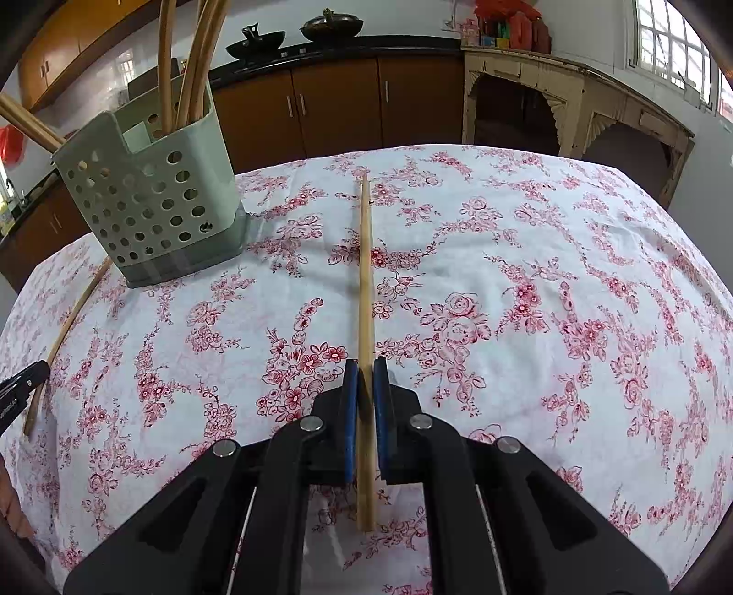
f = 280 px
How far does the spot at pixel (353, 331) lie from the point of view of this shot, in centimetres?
Approx. 14.7cm
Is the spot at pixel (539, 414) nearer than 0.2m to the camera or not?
Yes
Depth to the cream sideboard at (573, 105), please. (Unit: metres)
Approx. 0.436m
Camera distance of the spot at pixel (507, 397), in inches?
Approx. 4.5in
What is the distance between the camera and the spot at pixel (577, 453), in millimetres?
Approx. 90mm
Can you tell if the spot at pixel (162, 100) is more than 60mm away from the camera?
Yes
